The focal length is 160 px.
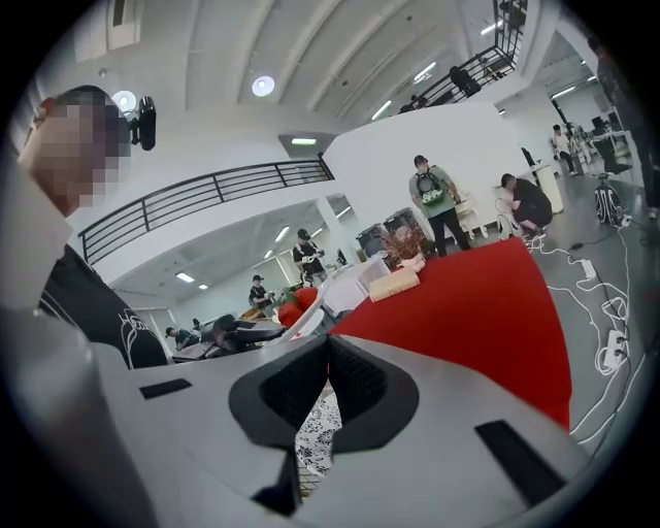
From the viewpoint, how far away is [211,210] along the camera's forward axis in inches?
91.37

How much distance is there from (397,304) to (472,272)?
300 millimetres

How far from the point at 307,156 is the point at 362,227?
271.7 centimetres

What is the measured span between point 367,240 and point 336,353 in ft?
11.299

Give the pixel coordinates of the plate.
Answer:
(311, 322)

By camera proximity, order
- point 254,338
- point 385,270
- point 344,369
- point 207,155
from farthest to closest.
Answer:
point 207,155
point 385,270
point 254,338
point 344,369

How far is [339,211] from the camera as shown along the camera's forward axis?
15.650 feet

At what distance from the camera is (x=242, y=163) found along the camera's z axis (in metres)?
2.913

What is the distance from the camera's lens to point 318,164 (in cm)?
415.3

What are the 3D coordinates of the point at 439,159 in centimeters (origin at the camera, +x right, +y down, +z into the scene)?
(196.9, -180.6, 215.3)

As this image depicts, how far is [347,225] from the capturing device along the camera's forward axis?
4.776 metres

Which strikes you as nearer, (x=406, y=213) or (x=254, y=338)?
(x=254, y=338)

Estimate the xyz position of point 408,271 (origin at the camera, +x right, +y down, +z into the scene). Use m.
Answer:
(0.359, 0.054, 0.662)

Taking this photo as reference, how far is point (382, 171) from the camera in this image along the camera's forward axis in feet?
10.116

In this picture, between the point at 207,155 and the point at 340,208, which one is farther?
the point at 340,208

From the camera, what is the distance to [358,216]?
4.031 metres

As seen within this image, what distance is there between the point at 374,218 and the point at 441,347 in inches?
146.78

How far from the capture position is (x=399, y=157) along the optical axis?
2.678 meters
